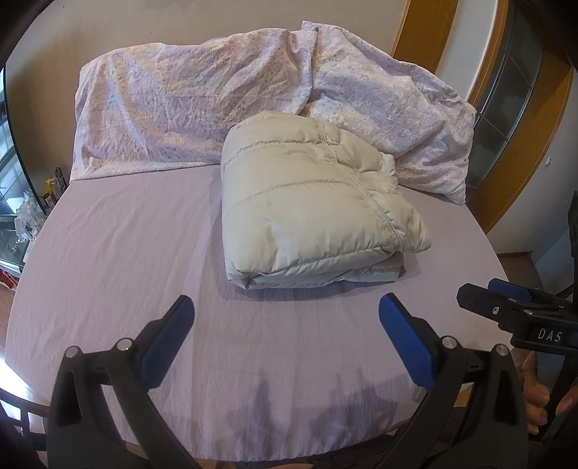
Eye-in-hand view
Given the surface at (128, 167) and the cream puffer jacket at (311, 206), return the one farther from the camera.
surface at (128, 167)

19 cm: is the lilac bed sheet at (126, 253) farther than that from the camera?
Yes

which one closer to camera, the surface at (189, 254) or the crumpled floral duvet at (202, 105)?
surface at (189, 254)

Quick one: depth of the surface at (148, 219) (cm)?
31.8

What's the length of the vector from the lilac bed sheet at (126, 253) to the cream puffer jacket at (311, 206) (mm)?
278

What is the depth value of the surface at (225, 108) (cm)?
37.9

